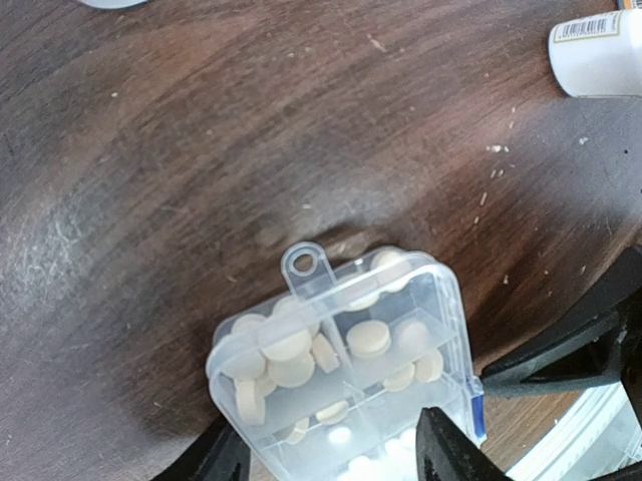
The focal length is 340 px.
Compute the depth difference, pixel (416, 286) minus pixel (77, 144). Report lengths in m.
It's 0.028 metres deeper.

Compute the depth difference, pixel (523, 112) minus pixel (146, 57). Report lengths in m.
It's 0.039 metres deeper.

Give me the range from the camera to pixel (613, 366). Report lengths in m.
0.101 metres from the camera.

